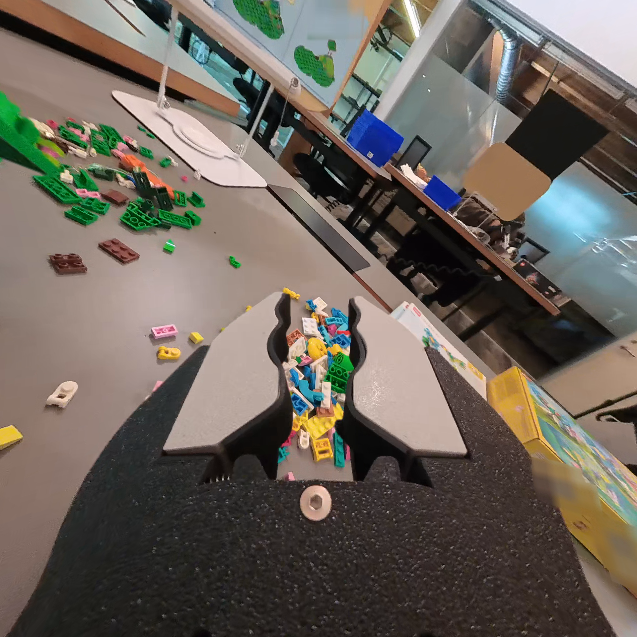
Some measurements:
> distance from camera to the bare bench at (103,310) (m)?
0.188m
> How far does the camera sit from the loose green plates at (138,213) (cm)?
26.4cm
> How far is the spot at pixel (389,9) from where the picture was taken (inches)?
138.1in
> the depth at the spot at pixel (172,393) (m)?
0.075m
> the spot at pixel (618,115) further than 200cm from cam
yes
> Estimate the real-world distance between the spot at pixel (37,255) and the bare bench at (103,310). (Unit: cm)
5.9cm
